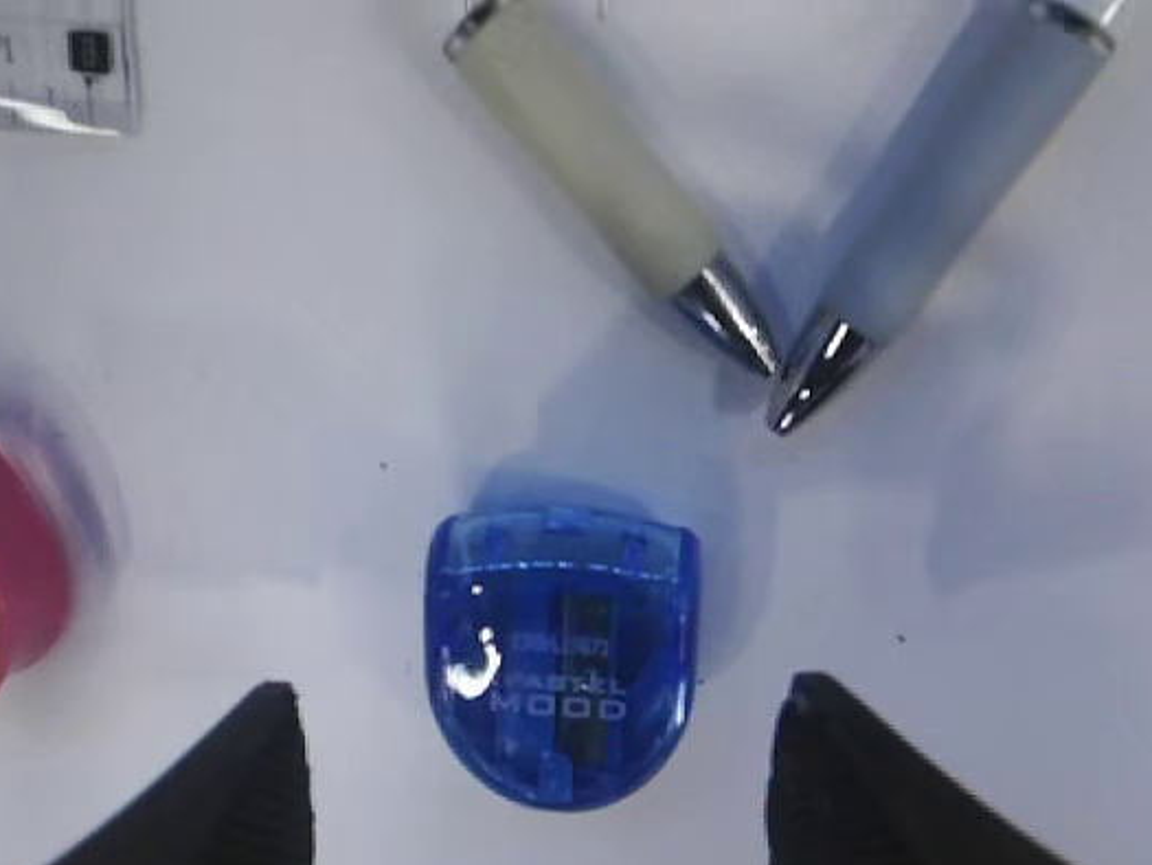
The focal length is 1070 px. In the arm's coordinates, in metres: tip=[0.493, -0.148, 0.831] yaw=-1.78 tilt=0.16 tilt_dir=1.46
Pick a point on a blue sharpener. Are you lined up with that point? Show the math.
Blue sharpener: pixel (562, 655)
Going straight down, the gripper lands at: (552, 616)
Offset right in the image: about 0.002 m
Offset up in the image: about -0.005 m
Image right, in the arm's axes = (cos(yaw), sin(yaw)) = (cos(-1.78), sin(-1.78)) = (-0.208, -0.978)
Image up, in the arm's axes = (-sin(yaw), cos(yaw)) = (0.978, -0.208)
Move = offset right * image right + offset up * image up = 0.002 * (-0.208, -0.978) + (-0.005) * (0.978, -0.208) = (-0.005, -0.001) m
New position = tip + move = (0.493, -0.148) + (-0.005, -0.001) = (0.488, -0.149) m
Distance to move = sqrt((-0.005)^2 + (-0.001)^2) = 0.005 m
Lined up (within 0.02 m)? 0.005 < 0.02, so yes
